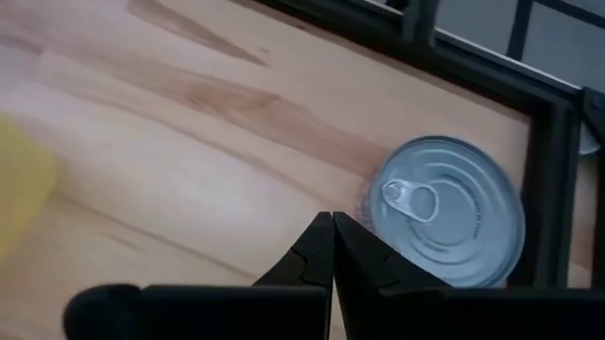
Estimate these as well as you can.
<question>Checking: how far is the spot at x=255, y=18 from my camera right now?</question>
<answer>about 22.4cm</answer>
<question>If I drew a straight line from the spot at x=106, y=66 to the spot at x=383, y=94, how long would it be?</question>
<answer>about 18.7cm</answer>
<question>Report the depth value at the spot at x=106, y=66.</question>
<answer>about 19.9cm</answer>
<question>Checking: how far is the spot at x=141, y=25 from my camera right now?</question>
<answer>about 21.1cm</answer>
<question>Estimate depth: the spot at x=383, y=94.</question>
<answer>about 22.0cm</answer>
